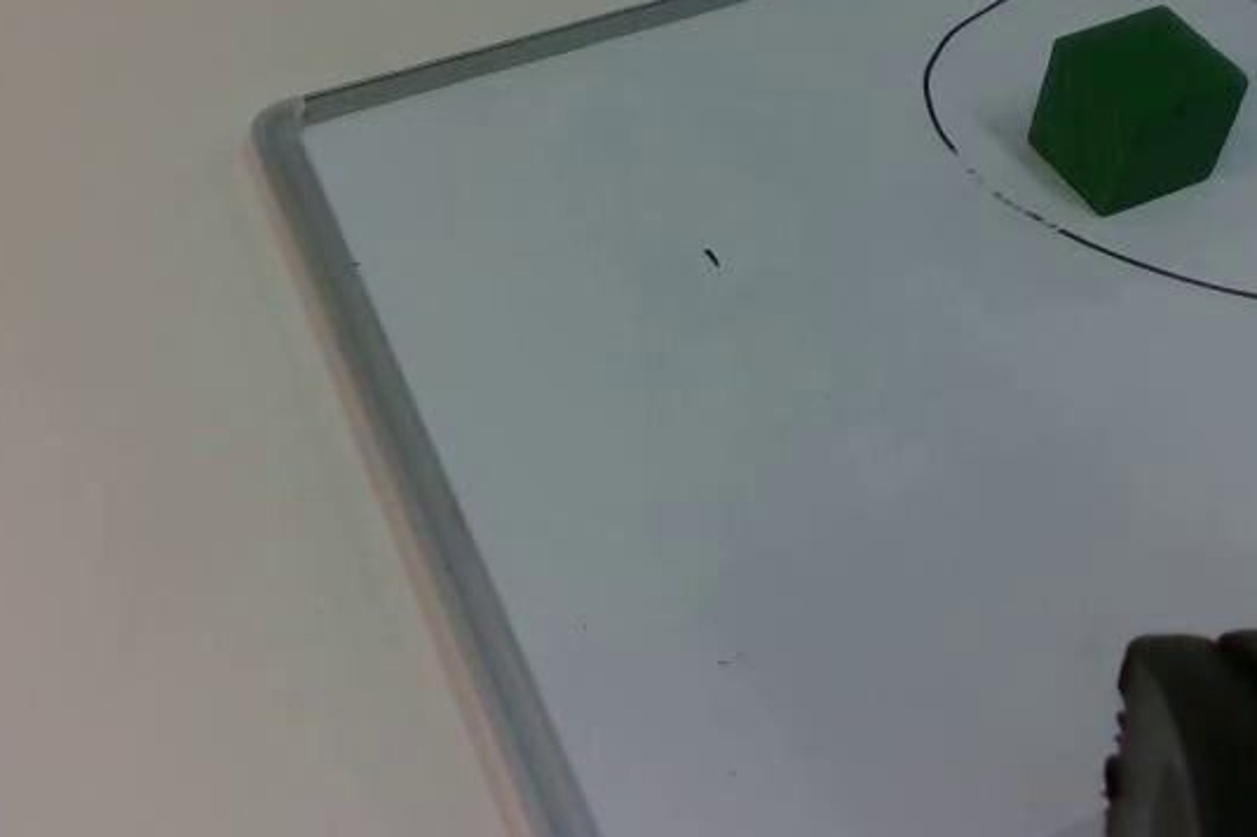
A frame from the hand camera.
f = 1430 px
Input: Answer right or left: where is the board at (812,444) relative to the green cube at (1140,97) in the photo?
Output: Left
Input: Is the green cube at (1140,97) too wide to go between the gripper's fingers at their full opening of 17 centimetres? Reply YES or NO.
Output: NO
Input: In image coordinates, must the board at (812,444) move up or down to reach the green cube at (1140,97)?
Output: Up
